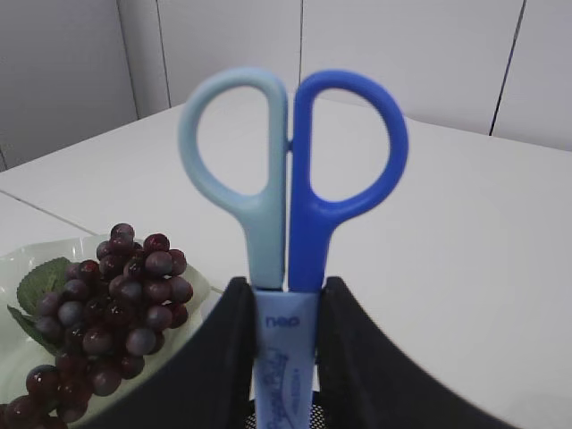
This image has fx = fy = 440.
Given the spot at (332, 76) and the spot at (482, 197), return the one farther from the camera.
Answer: spot at (482, 197)
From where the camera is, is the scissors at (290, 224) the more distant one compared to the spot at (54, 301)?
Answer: No.
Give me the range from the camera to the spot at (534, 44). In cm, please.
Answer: 73.1
